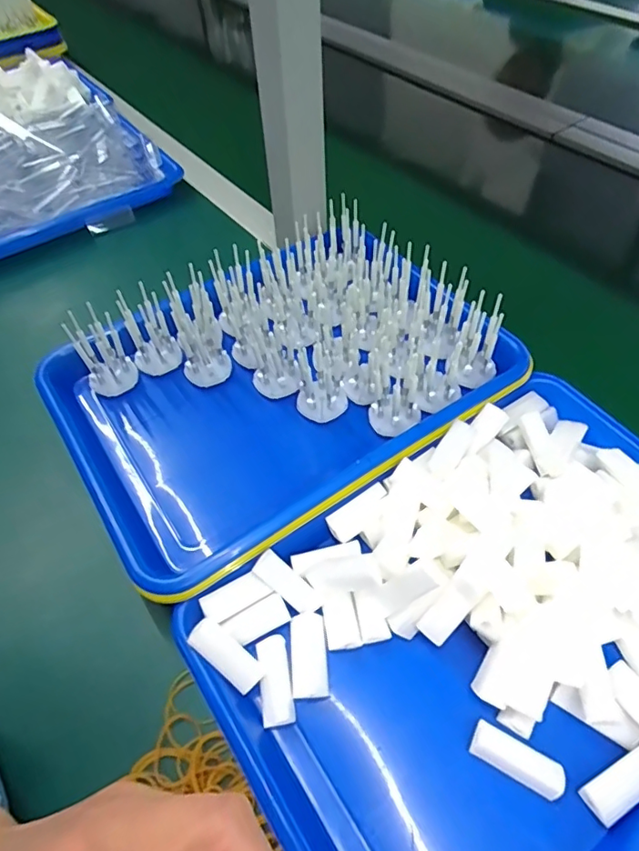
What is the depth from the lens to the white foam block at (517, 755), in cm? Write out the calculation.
Edges: (472, 734), (565, 790)
True span across the line of sight ~ 5.7 cm
Span in pixels = sqrt((565 - 472)**2 + (790 - 734)**2) = 109 px
Focal length ~ 540 px
Depth = focal length * true span / span in pixels = 540 * 5.7 / 109 = 28.2 cm
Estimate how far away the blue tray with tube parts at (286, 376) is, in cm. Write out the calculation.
Edges: (92, 500), (501, 295)
True span across the line of sight ~ 35.8 cm
Span in pixels = sqrt((501 - 92)**2 + (500 - 295)**2) = 457 px
Depth = focal length * true span / span in pixels = 540 * 35.8 / 457 = 42.3 cm
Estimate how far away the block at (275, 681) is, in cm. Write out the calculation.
Edges: (270, 636), (280, 726)
True span across the line of sight ~ 5.3 cm
Span in pixels = sqrt((280 - 270)**2 + (726 - 636)**2) = 91 px
Depth = focal length * true span / span in pixels = 540 * 5.3 / 91 = 31.5 cm
